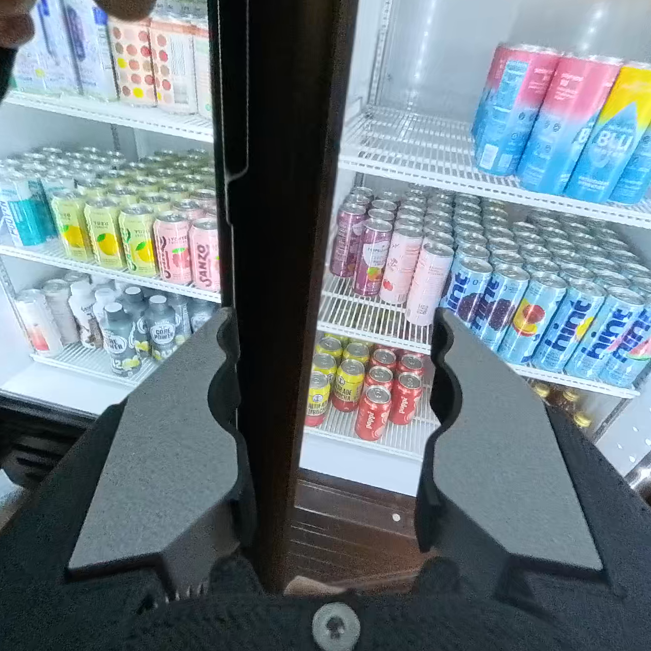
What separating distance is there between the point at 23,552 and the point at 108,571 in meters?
0.014

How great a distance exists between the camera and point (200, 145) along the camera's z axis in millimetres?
1107

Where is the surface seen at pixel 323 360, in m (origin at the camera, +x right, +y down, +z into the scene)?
(-0.004, 0.083, 0.934)

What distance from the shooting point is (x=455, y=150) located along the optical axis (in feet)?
2.500

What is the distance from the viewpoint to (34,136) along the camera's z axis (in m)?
0.907

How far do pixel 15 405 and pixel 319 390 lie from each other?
668 mm

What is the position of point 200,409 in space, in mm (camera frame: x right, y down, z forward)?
(-27, 18, 87)

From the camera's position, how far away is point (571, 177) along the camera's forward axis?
21.75 inches

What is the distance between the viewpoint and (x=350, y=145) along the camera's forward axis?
68.1 cm

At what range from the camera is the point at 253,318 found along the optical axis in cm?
25.3

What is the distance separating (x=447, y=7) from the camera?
89.7 centimetres

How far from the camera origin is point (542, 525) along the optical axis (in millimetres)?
63

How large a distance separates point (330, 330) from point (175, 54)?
0.486 m

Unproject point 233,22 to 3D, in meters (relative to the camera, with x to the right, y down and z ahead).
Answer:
(-0.040, -0.132, 0.187)

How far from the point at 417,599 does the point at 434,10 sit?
3.713 feet

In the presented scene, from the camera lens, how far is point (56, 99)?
644mm
